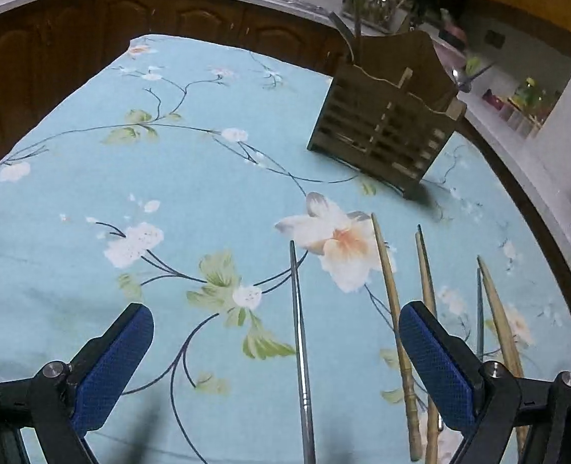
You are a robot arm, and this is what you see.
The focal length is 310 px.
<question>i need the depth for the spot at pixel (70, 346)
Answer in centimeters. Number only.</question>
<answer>14.0</answer>
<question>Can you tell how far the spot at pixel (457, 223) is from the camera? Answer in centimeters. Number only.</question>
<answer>36.9</answer>
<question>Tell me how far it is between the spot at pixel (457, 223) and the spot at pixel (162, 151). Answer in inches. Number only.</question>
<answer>14.4</answer>
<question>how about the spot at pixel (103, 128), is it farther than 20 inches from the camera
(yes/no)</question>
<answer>no</answer>
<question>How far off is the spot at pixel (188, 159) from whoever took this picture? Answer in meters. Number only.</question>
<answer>0.279</answer>
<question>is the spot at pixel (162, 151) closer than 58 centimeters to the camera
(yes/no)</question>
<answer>yes</answer>
